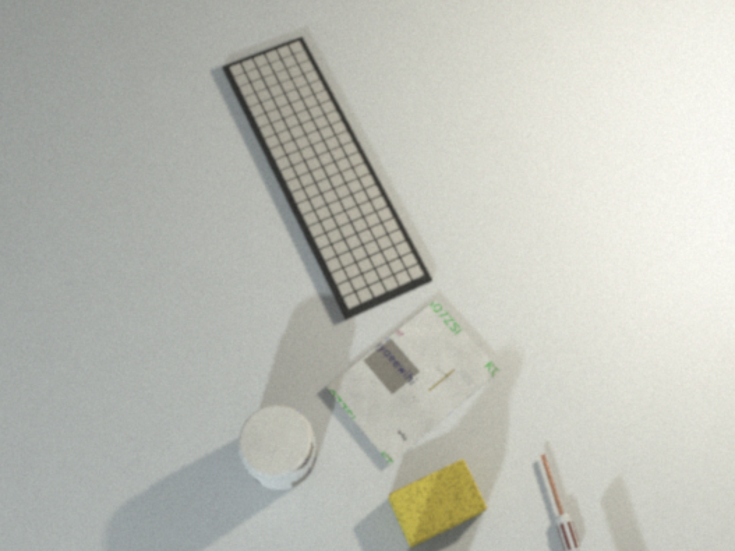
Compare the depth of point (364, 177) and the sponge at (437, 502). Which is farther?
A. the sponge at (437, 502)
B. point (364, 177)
B. point (364, 177)
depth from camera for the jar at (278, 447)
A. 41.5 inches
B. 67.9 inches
A. 41.5 inches
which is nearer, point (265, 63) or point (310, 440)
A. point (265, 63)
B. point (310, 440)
B. point (310, 440)
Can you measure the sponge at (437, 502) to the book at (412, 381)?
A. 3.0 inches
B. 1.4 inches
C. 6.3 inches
C. 6.3 inches
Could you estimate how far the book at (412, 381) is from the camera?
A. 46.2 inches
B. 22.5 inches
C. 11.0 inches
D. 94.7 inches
A. 46.2 inches
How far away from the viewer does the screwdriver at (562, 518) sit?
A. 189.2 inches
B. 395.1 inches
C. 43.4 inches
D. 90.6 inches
C. 43.4 inches
